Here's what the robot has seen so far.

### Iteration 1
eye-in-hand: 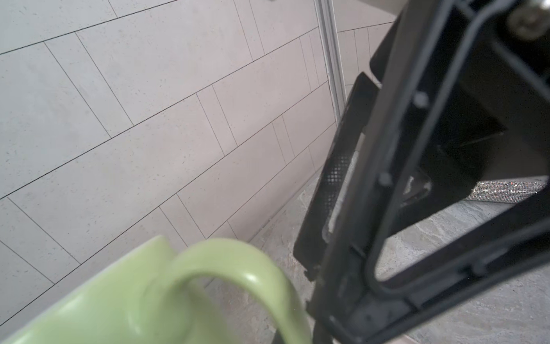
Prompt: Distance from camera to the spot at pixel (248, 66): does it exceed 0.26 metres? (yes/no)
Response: Yes.


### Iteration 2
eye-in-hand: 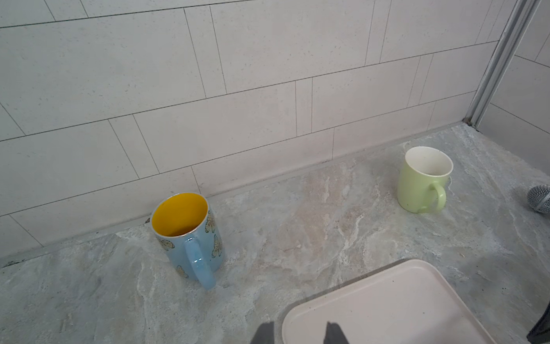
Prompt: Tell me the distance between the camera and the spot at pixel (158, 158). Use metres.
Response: Roughly 0.526 metres.


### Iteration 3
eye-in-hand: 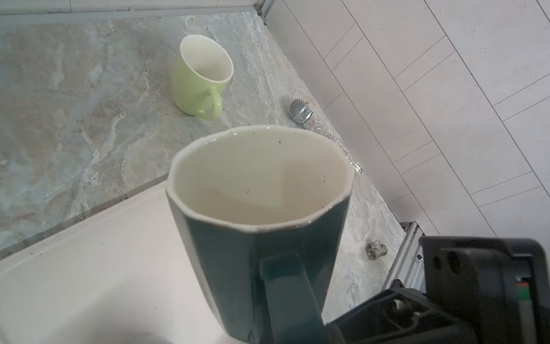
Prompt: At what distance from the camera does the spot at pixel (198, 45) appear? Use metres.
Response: Roughly 0.439 metres.

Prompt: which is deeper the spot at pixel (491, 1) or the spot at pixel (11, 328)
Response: The spot at pixel (491, 1).

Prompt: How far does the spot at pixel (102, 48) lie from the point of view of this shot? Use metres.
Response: Roughly 0.458 metres.

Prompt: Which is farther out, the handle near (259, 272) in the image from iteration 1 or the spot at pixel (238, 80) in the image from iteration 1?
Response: The spot at pixel (238, 80) in the image from iteration 1.

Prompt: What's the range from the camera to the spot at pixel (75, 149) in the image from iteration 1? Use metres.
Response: Roughly 0.405 metres.


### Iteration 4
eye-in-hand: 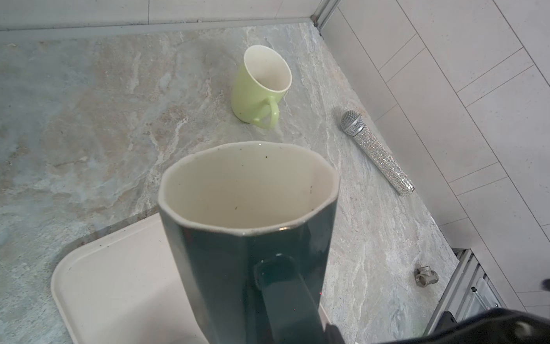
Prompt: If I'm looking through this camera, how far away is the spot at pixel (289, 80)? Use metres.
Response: Roughly 0.437 metres.


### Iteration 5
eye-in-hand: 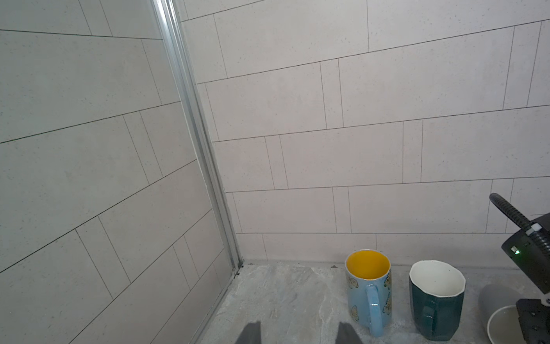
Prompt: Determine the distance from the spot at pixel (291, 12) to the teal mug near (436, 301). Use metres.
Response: Roughly 0.548 metres.

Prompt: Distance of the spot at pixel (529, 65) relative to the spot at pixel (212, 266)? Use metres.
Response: Roughly 0.781 metres.


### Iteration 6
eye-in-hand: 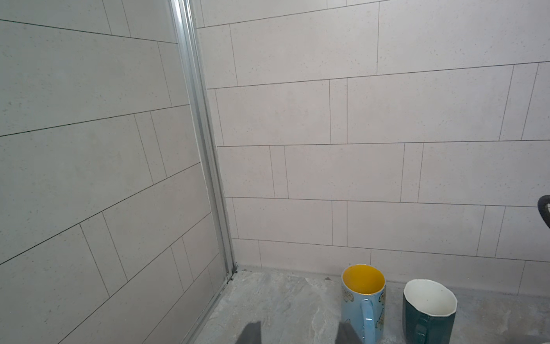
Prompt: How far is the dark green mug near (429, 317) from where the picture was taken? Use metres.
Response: Roughly 0.394 metres.

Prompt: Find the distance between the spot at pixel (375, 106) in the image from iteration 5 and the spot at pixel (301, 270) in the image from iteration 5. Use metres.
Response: Roughly 0.414 metres.

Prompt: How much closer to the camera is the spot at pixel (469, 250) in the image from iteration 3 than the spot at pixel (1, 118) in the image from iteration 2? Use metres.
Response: 0.323 metres.

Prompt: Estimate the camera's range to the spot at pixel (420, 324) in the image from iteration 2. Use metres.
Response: Roughly 0.355 metres.

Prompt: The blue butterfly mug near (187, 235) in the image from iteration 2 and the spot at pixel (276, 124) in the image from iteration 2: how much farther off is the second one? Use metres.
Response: Roughly 0.198 metres.

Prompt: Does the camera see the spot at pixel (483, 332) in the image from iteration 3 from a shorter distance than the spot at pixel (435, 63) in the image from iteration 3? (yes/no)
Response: Yes.

